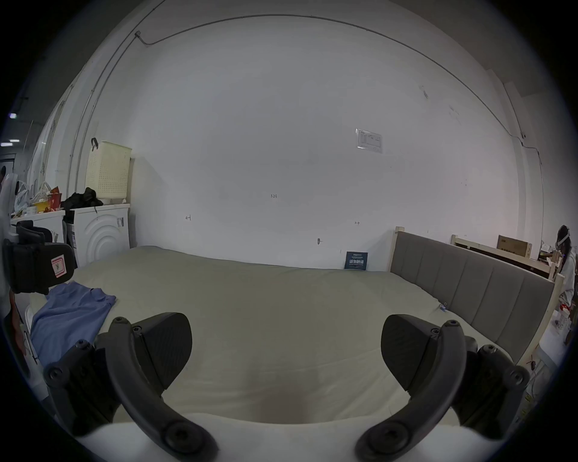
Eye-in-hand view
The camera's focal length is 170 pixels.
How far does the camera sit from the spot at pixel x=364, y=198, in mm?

about 1134 mm

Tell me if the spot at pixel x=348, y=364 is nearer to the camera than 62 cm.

yep

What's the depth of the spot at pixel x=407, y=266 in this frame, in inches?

about 35.7 in

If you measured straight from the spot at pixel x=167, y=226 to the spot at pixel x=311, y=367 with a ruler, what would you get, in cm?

about 134.6 cm

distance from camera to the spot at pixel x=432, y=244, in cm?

about 71.5 cm

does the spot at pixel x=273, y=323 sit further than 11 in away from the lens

yep

